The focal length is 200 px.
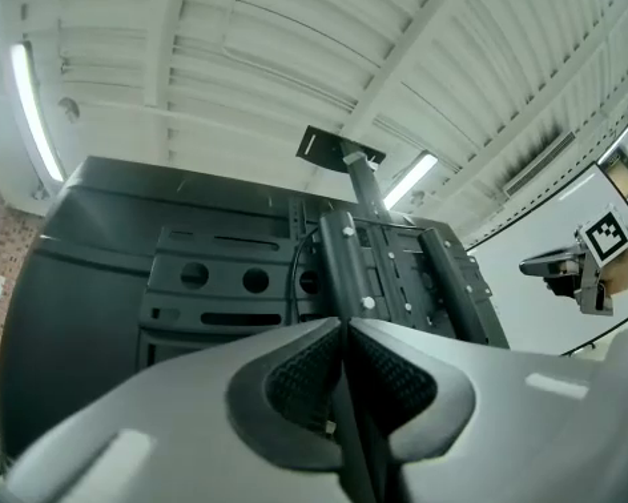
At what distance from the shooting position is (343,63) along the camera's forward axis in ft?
3.299

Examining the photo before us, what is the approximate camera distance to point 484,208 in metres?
2.819

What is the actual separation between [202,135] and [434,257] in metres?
1.857

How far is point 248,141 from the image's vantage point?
60.19 inches

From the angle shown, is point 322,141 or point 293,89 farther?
point 293,89

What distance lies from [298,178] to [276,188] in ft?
5.340

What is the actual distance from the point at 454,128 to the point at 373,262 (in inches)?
83.97

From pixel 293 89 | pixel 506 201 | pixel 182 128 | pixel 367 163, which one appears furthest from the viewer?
pixel 506 201

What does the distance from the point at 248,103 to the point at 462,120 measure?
1984 millimetres

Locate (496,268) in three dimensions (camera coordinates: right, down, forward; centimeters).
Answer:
(115.7, 14.9, 99.2)

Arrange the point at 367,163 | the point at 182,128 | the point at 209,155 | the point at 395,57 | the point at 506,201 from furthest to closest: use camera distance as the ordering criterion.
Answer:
the point at 506,201 > the point at 209,155 > the point at 182,128 > the point at 395,57 > the point at 367,163

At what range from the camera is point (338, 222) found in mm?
254

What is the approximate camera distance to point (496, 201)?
2604 millimetres

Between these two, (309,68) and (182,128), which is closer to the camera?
(309,68)

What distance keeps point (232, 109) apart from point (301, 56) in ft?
2.129

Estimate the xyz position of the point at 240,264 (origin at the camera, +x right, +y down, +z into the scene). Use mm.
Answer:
(-86, 16, 233)

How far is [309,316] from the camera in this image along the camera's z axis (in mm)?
234

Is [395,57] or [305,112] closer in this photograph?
[395,57]

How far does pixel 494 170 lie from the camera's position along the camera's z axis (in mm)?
2014

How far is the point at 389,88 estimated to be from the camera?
3.399ft

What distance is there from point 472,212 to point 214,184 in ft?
13.043

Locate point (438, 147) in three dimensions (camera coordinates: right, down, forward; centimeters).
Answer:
(130.8, -108.6, 169.0)

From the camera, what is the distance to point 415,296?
30.1cm
